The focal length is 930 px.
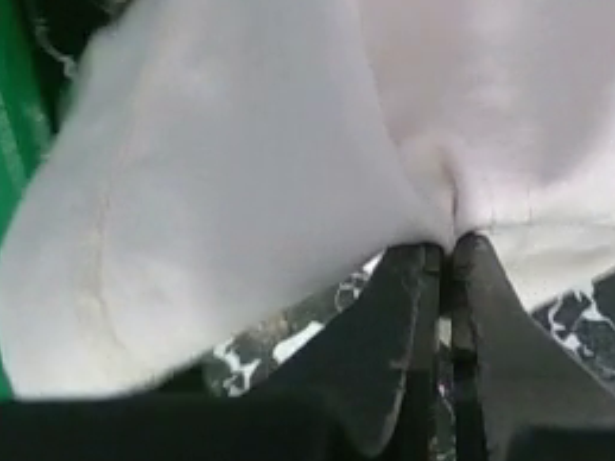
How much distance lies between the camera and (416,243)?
0.437ft

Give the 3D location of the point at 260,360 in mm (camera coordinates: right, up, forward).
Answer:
(-14, -40, 307)

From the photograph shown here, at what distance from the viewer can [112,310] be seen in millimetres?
166

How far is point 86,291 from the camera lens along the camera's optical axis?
165mm

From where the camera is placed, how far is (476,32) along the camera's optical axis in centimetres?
16.4

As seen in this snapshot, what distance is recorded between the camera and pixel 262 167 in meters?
0.150

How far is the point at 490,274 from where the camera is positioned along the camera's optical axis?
11.8 cm

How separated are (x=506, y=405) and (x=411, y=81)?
0.095 metres

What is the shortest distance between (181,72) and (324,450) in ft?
0.396

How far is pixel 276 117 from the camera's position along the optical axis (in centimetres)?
14.9

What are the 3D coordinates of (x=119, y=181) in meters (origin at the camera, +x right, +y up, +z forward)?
(-0.030, 0.008, 0.159)

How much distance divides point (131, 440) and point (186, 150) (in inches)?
4.75

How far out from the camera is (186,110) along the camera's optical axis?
0.155 metres

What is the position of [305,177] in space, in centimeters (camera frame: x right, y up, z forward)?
(0.0, 0.9, 14.6)

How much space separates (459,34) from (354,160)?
0.039 metres

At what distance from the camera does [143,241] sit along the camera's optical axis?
0.521ft
